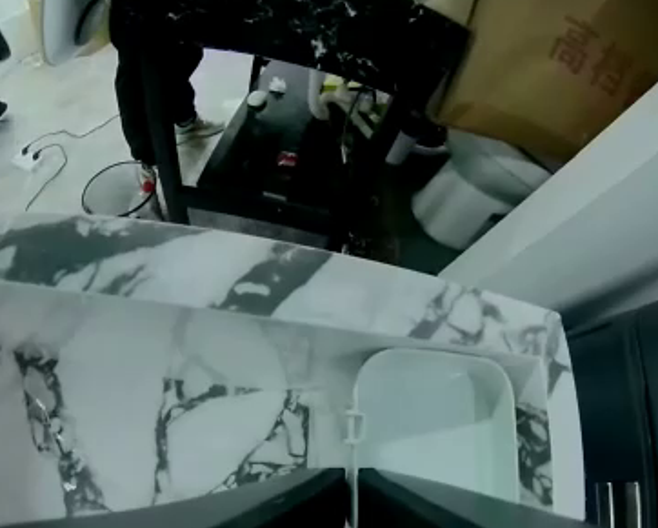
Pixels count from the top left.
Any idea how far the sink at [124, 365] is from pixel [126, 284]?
About 7.2 inches
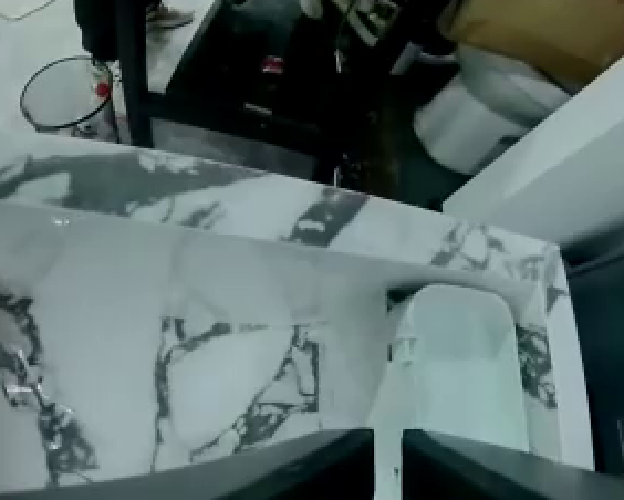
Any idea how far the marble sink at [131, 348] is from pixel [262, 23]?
About 35.2 inches
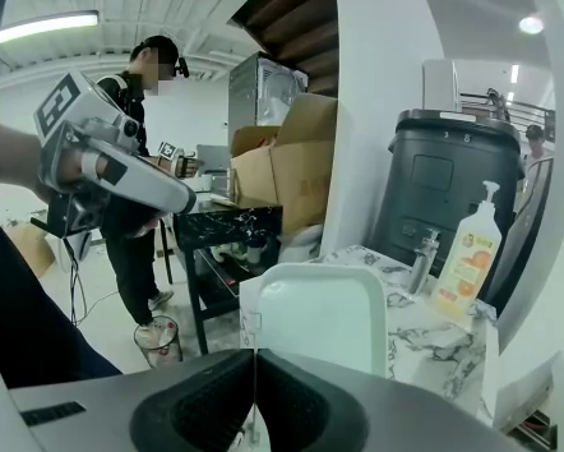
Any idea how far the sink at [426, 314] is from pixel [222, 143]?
About 141.0 inches
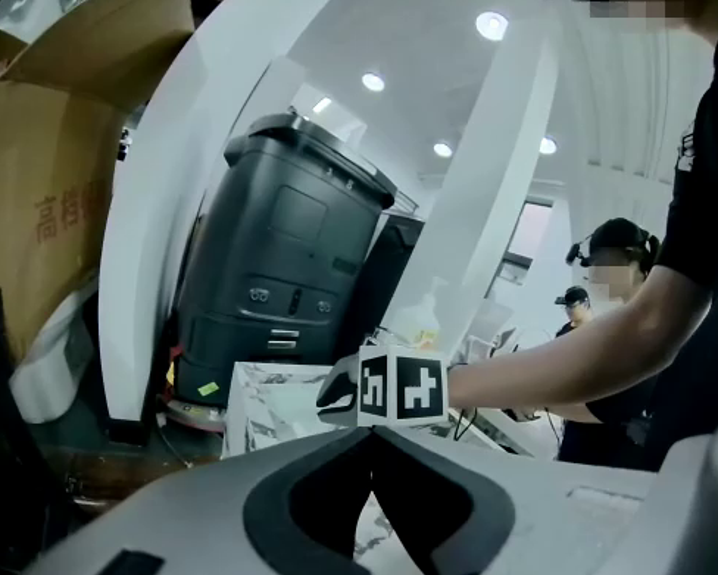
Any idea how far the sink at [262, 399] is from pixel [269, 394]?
About 2.9 inches
